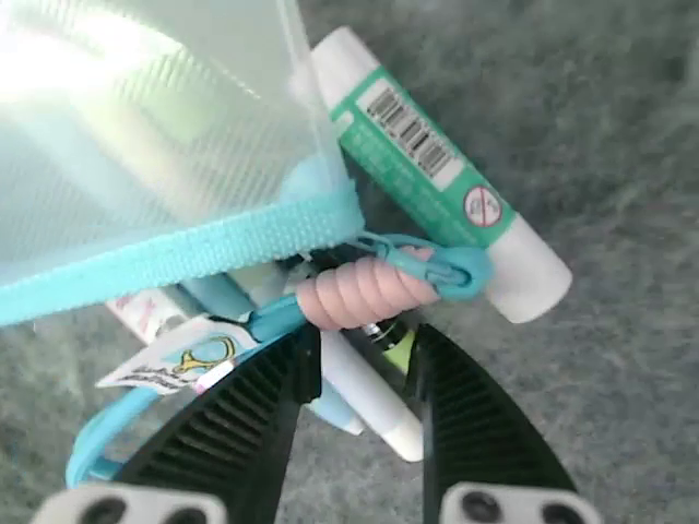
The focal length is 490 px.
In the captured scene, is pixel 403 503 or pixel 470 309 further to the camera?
pixel 403 503

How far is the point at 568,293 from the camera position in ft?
0.449

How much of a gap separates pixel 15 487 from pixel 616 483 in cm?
21.6

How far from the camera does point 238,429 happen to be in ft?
0.303

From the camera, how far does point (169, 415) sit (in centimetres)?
16.7

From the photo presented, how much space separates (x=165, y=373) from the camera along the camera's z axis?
0.131 meters

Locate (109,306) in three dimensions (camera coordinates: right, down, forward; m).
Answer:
(-0.071, 0.013, 0.142)

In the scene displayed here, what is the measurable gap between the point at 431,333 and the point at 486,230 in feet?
0.108

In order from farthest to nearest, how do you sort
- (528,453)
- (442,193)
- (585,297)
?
(585,297) → (442,193) → (528,453)

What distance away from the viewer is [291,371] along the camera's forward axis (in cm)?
11.2

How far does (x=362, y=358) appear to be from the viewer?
148mm

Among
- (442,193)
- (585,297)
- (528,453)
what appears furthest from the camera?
(585,297)

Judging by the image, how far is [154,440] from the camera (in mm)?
88

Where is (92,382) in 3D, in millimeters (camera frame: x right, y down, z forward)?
(-90, 41, 167)

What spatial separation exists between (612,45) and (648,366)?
8.8 cm

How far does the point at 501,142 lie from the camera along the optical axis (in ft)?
0.416

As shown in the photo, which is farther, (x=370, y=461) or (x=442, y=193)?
(x=370, y=461)

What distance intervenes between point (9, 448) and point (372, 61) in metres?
0.189

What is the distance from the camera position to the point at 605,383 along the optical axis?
0.473 feet

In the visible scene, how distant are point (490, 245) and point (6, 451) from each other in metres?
0.191

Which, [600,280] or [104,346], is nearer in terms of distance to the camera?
[600,280]

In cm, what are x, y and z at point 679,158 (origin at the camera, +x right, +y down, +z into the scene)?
(8.0, -2.6, 12.3)
